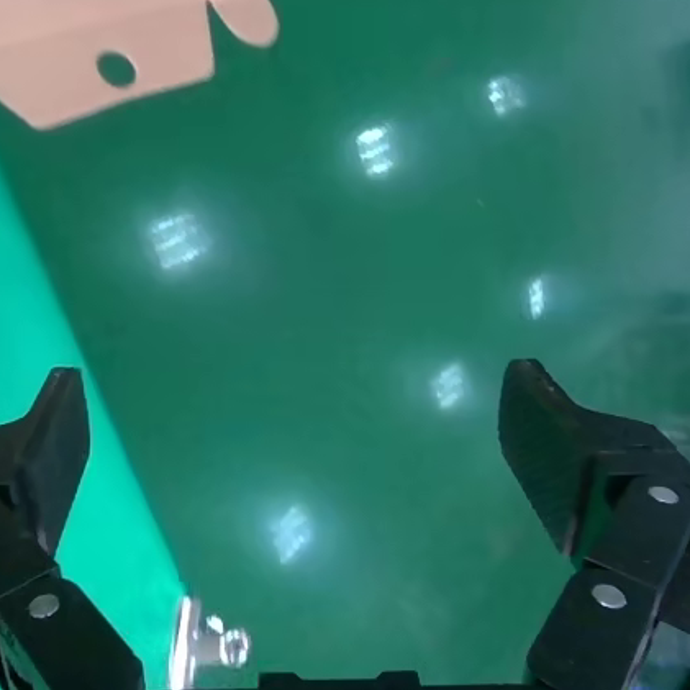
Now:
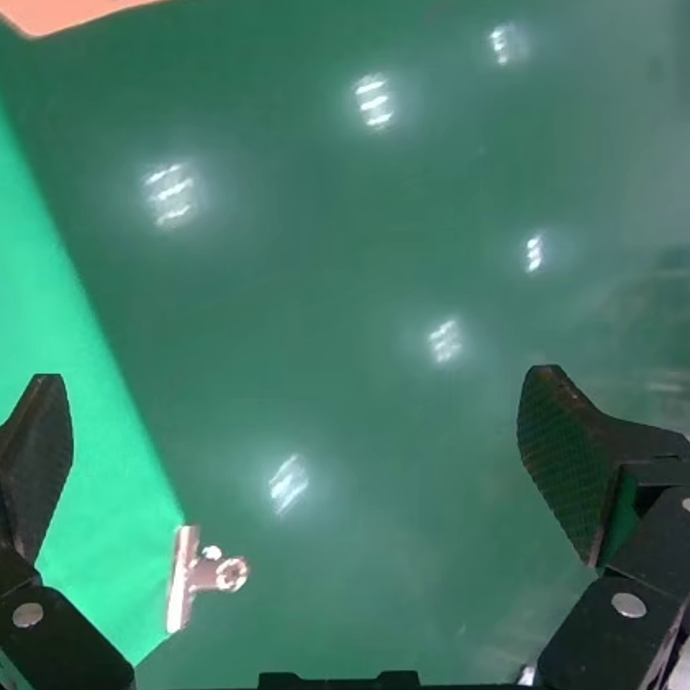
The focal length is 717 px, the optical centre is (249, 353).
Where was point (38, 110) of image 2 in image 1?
[45, 189]
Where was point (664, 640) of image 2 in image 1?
on the gripper
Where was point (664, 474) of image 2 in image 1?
on the gripper
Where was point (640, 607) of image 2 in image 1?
on the gripper
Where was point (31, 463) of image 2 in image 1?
on the gripper
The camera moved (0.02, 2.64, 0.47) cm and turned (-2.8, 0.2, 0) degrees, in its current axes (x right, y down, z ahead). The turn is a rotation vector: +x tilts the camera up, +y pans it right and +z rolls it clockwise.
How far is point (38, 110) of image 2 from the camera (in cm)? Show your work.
Match in image 1: (45, 189)
Lens distortion: small
With the camera's turn undone = (45, 189) rotated by (2.8, -0.2, 0) degrees = (40, 151)
Parallax in y = 151 - 110 = 41 px
Pixels from centre = 151 - 353 = -202 px
Depth = (focal length × move down - pixels from centre × move ahead) / parallax = (717 × 2.64 - (-202) × 0.47) / 41 = (1892.88 - (-94.94)) / 41 = 1987.82 / 41 = 48.5 cm
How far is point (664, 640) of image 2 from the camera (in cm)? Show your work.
Match in image 1: it moves with the camera, so can't triangulate
Estimated depth ≈ 7.6 cm
